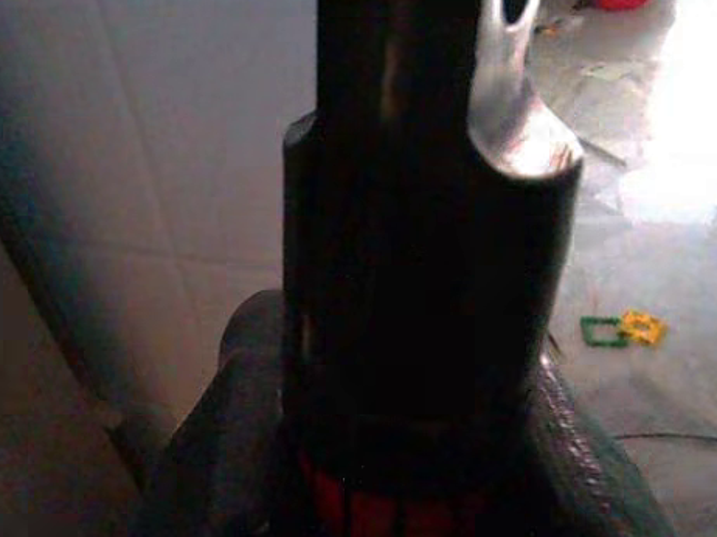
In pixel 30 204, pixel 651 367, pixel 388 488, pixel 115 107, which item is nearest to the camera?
pixel 388 488

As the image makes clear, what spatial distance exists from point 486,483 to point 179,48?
1.410 feet

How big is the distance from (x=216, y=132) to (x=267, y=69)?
0.072m

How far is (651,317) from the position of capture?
3.842 ft

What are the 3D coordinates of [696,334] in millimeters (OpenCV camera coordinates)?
(589, 116, 1133)

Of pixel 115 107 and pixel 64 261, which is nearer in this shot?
pixel 115 107

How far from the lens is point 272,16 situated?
395mm

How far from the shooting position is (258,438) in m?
0.063

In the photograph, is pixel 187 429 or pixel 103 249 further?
pixel 103 249

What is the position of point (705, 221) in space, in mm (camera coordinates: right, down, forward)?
(743, -101, 1399)

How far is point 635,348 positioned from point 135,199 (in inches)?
35.58

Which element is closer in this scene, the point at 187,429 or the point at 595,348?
the point at 187,429

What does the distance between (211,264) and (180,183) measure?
0.264ft

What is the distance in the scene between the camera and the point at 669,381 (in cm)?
105.4

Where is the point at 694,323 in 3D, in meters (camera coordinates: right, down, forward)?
(0.597, 0.099, 1.154)

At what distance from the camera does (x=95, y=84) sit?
1.569 feet

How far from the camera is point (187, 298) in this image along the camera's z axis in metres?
0.599

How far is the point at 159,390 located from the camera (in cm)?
72.2

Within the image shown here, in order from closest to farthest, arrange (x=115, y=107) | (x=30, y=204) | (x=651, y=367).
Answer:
(x=115, y=107) → (x=30, y=204) → (x=651, y=367)

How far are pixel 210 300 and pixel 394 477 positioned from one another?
546mm

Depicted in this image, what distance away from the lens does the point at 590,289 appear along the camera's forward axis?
49.07 inches

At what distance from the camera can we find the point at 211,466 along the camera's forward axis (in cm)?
5.9

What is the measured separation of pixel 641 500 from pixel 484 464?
1.4cm
